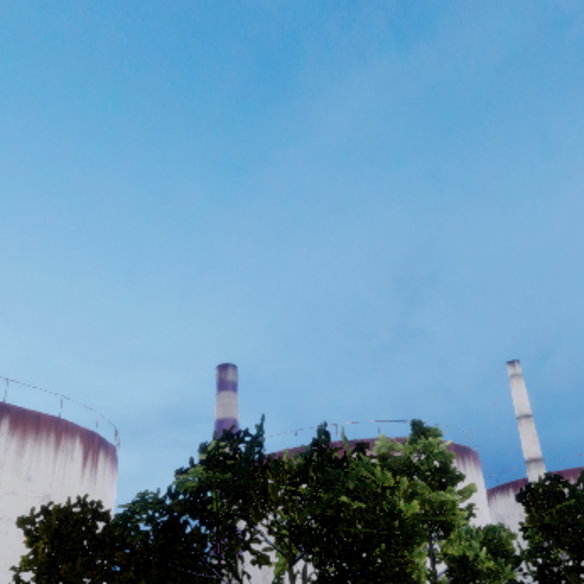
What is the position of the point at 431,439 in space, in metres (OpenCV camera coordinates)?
(5.21, 5.61, 18.78)

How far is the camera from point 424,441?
1879 cm

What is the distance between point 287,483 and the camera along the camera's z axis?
11.7 m

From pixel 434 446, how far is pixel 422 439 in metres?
0.51

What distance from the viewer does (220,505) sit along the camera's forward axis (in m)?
13.8

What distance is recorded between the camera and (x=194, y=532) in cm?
1227

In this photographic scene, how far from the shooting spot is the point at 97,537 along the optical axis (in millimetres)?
11734

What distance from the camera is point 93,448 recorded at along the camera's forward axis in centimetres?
7873

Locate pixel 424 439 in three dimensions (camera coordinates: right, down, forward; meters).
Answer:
(4.93, 5.57, 18.68)

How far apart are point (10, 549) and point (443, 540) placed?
199 feet

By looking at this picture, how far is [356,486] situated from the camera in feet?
38.4

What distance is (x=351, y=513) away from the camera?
469 inches

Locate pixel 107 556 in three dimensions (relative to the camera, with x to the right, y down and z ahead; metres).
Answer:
(-3.83, 5.71, 11.34)

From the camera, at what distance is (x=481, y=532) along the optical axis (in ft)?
57.6
